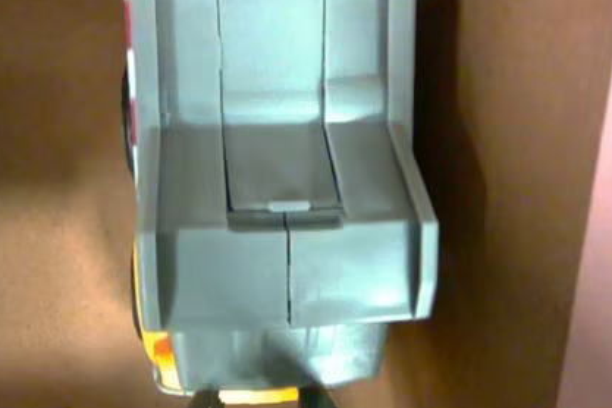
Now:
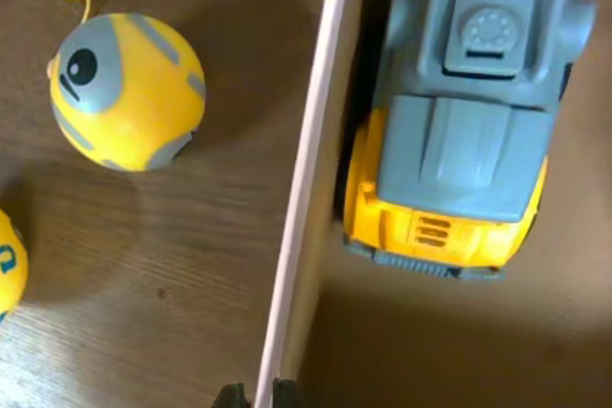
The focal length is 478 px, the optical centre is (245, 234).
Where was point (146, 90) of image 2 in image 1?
out of view
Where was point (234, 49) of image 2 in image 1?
out of view
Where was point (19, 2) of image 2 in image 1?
out of view
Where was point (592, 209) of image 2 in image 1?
[54, 245]
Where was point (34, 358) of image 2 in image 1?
out of view
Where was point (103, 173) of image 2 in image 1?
out of view
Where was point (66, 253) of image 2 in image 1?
out of view
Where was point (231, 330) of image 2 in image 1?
out of view
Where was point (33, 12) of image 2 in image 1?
out of view
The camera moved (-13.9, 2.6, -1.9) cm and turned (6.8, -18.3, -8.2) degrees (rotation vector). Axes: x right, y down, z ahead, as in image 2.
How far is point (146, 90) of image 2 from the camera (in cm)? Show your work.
Match in image 1: out of view, so can't triangulate
Depth ≈ 16.5 cm
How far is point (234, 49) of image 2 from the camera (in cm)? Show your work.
Match in image 1: out of view, so can't triangulate
Depth ≈ 20.7 cm
